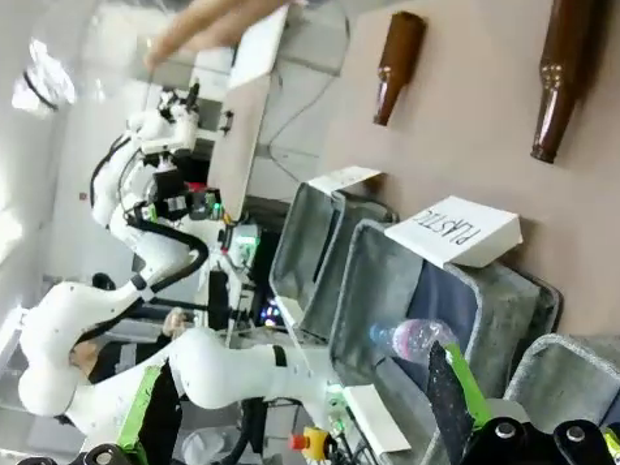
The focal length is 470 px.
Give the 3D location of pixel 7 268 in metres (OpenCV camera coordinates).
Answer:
(-2.420, 0.271, 3.251)

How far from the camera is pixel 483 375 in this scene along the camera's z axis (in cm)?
36.8

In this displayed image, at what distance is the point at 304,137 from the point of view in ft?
7.65

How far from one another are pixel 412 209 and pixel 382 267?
9.8cm

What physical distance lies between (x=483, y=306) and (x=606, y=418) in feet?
0.46

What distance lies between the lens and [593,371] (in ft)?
1.02

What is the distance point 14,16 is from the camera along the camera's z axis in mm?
2606

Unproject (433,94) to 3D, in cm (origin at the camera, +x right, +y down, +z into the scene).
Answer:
(17.8, -19.9, 64.9)

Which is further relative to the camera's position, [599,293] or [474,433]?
[599,293]

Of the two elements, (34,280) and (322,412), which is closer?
(322,412)

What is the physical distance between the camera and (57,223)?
4.15 m

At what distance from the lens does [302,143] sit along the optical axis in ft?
7.60

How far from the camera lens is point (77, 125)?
4.01 meters

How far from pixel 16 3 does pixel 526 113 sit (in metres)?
3.39

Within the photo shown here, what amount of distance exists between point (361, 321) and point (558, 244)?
301 mm

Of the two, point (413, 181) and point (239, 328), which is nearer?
point (413, 181)

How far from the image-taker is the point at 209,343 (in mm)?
847
